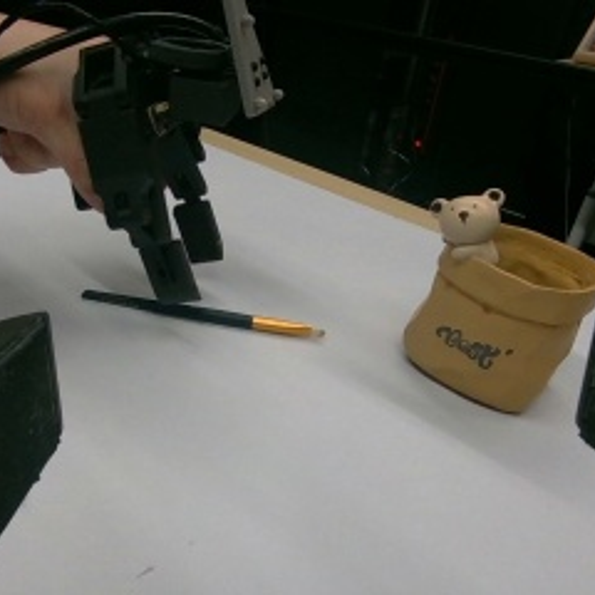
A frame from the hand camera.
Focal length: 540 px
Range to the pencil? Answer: roughly 326 millimeters
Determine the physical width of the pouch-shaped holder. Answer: roughly 72 millimeters
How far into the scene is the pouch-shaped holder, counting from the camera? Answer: roughly 262 millimeters
